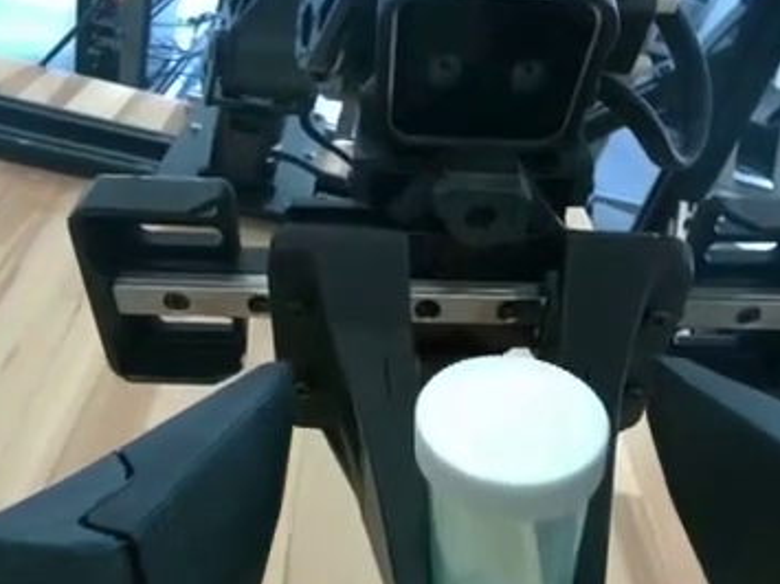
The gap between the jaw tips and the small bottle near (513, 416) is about 12 millimetres.
